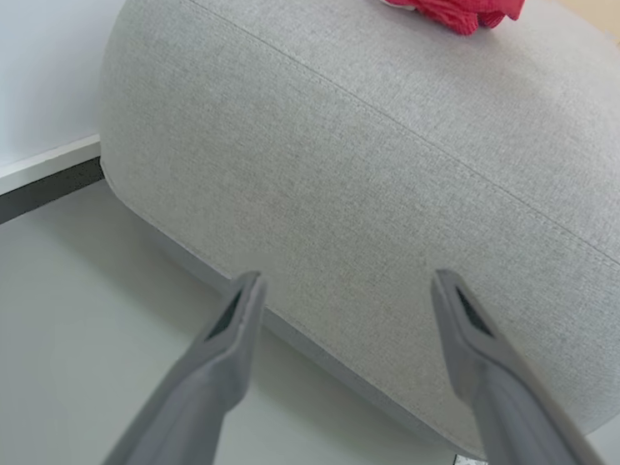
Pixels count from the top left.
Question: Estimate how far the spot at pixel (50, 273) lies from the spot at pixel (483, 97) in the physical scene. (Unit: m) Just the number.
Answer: 0.484

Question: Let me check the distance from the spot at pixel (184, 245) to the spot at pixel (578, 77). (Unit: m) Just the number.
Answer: 0.427

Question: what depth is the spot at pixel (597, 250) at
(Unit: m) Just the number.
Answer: 0.259

